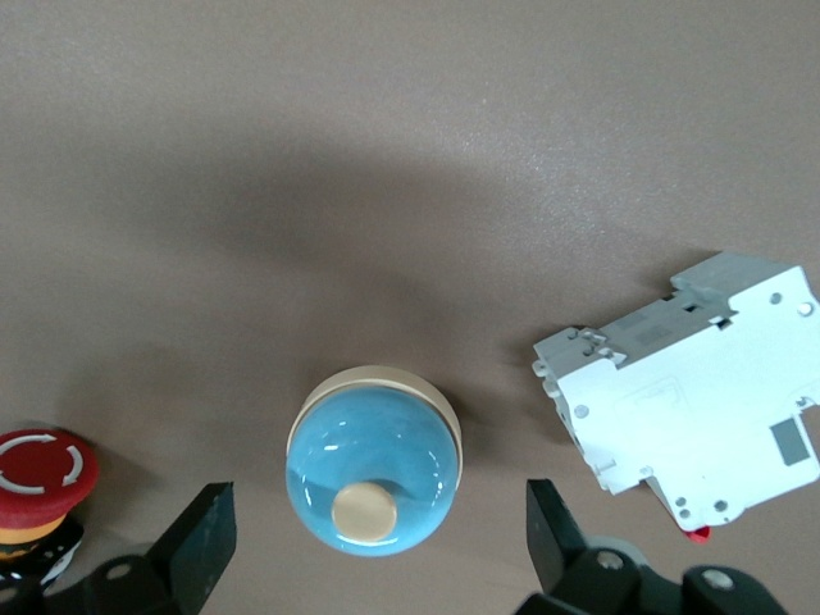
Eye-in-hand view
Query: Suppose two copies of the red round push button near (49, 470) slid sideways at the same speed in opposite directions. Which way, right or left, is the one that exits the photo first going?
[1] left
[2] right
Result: 1
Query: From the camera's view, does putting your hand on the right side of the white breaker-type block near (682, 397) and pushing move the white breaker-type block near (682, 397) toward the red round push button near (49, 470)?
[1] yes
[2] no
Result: 1
